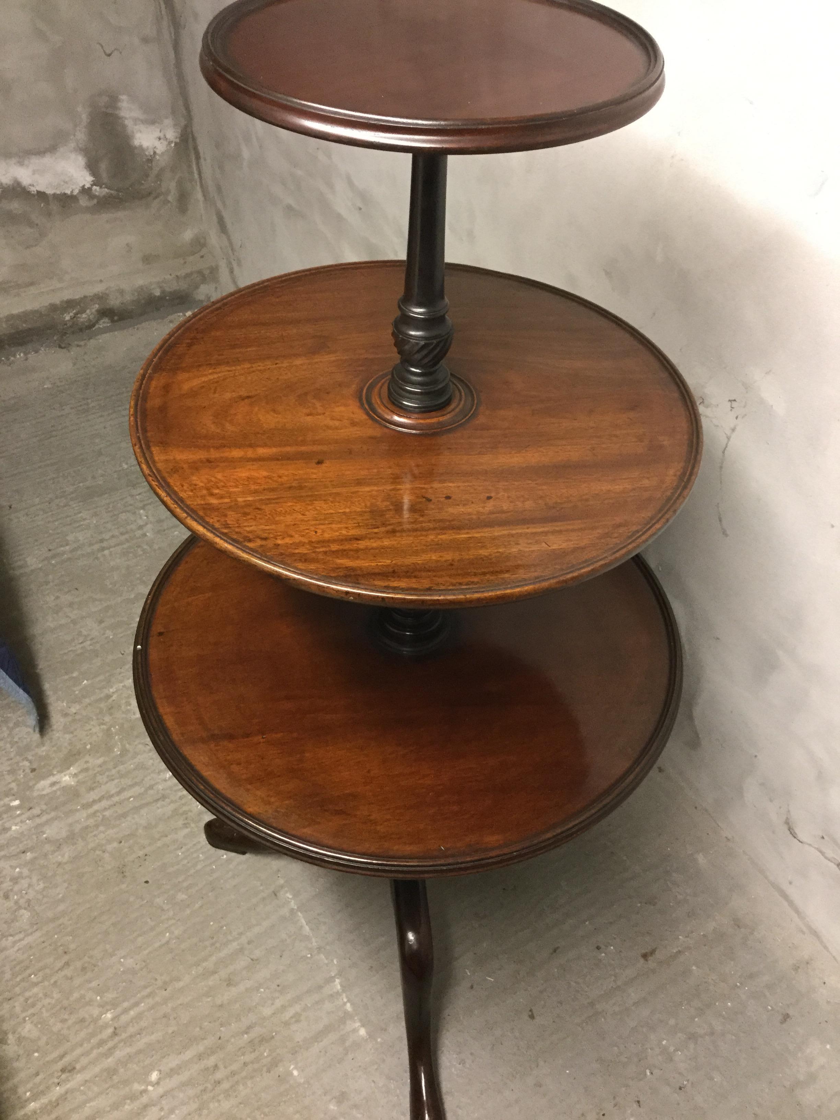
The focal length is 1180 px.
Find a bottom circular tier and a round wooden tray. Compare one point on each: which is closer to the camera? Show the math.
Bottom circular tier: pixel (399, 718), depth: about 128.5 cm
Round wooden tray: pixel (413, 494), depth: about 108.9 cm
Depths: 108.9 < 128.5
Closer: round wooden tray
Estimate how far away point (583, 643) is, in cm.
136.8
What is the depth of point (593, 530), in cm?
105.7
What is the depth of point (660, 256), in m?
1.353
